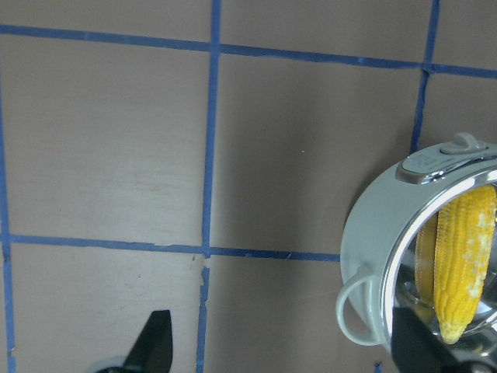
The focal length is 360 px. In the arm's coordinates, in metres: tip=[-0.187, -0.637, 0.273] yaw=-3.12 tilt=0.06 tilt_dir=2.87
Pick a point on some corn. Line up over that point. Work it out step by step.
Corn: at (467, 219)
Spot straight below the gripper: (249, 205)
Gap right in the image ≈ 0.211 m
Gap up in the image ≈ -0.005 m
Image right, in the arm's axes = (cos(yaw), sin(yaw)) = (cos(-3.12), sin(-3.12)) = (-1.000, -0.022)
Image up, in the arm's axes = (-sin(yaw), cos(yaw)) = (0.022, -1.000)
Move = gap right × image right + gap up × image up = 0.211 × (-1.000, -0.022) + (-0.005) × (0.022, -1.000) = (-0.211, 0.000) m
New position = tip + move = (-0.187, -0.637) + (-0.211, 0.000) = (-0.398, -0.637) m
Distance to move = √((-0.211)² + 0.000²) = 0.211 m
Lined up before the move (within 0.02 m)? 0.211 ≥ 0.02, so no
